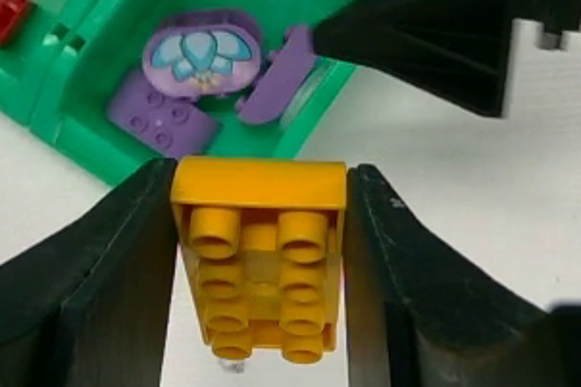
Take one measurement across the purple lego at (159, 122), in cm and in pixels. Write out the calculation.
True span ≈ 3.0 cm
Edges: (146, 144), (175, 99)
Span in pixels = √((175 − 146)² + (144 − 99)²) = 54 px
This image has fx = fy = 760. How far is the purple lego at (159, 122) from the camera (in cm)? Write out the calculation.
Depth = focal length × true span ÷ span in pixels = 760 × 3.0 ÷ 54 = 42.2 cm
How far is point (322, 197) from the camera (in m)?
0.13
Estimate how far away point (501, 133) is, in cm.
45.2
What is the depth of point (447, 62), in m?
0.28
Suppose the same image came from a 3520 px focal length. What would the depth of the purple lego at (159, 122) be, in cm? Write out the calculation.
Depth = focal length × true span ÷ span in pixels = 3520 × 3.0 ÷ 54 = 195.6 cm
